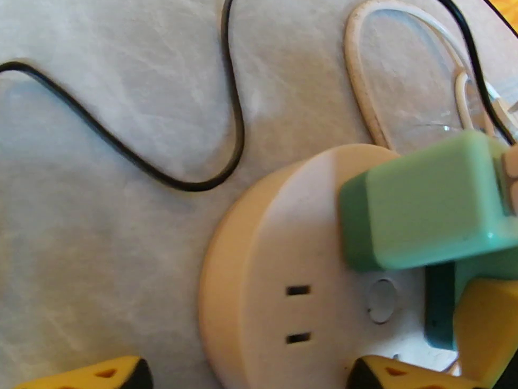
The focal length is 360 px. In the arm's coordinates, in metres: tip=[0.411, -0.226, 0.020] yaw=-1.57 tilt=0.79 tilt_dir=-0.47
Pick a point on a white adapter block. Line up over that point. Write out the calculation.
White adapter block: at (287, 318)
Going straight down, the gripper lands at: (222, 356)
Error right in the picture ≈ 0.010 m
Error up in the picture ≈ 0.012 m
Picture right, in the arm's axes = (cos(yaw), sin(yaw)) = (cos(-1.57), sin(-1.57)) = (0.001, -1.000)
Picture up, in the arm's axes = (-sin(yaw), cos(yaw)) = (1.000, 0.001)
Move = error right * picture right + error up * picture up = 0.010 * (0.001, -1.000) + 0.012 * (1.000, 0.001) = (0.012, -0.010) m
Goal = tip + move = (0.411, -0.226) + (0.012, -0.010) = (0.423, -0.236) m
Length of the move = sqrt(0.012^2 + (-0.010)^2) = 0.016 m
Lined up before the move (within 0.02 m)? 0.016 < 0.02, so yes
